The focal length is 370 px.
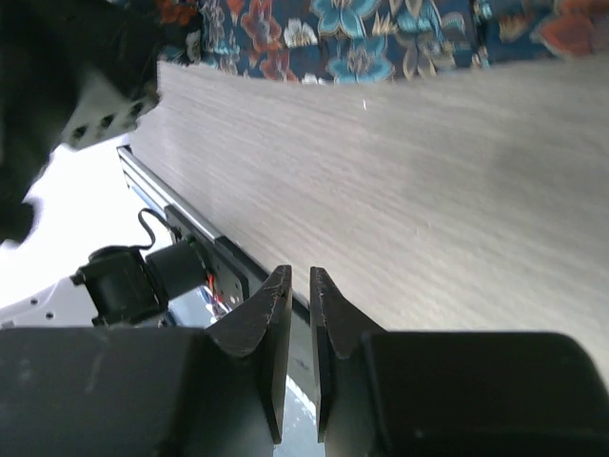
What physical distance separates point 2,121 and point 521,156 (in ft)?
0.60

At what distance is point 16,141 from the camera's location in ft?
0.42

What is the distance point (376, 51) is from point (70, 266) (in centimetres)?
71.2

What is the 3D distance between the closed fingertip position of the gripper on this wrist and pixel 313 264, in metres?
0.14

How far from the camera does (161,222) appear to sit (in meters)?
0.53

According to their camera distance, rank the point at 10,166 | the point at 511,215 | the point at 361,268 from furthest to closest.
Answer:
1. the point at 361,268
2. the point at 511,215
3. the point at 10,166

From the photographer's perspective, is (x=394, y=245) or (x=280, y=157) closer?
(x=394, y=245)

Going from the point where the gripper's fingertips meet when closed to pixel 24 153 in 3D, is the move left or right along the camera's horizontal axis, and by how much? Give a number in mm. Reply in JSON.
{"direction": "left", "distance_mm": 97}

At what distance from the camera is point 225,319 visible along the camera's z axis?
3.53 inches

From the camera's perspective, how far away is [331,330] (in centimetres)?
8.1

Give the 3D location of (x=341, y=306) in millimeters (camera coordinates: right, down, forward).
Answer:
(9, 21, 99)

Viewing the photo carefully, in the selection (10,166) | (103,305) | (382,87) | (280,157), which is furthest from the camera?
(103,305)

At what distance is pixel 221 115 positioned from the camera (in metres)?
0.31

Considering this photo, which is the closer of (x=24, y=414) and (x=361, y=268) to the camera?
(x=24, y=414)

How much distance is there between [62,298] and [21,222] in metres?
0.26

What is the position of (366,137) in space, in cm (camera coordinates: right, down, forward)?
(3.2, -4.7, 19.5)

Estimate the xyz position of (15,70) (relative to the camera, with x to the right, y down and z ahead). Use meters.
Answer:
(-0.103, -0.056, 0.131)

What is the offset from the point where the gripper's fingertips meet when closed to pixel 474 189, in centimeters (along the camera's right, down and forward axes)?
(7.5, -3.4, 1.0)

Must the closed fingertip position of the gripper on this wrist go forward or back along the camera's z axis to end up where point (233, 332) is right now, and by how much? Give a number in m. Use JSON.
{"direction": "back", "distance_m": 0.070}

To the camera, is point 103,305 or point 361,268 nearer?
point 361,268

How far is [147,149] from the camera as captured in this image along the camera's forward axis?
510mm

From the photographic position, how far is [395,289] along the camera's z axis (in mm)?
223

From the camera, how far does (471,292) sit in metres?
0.18

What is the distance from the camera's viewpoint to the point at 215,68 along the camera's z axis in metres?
0.29

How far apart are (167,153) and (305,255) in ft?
0.85

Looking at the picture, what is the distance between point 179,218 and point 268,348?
0.44 metres

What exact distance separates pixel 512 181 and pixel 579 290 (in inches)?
1.91
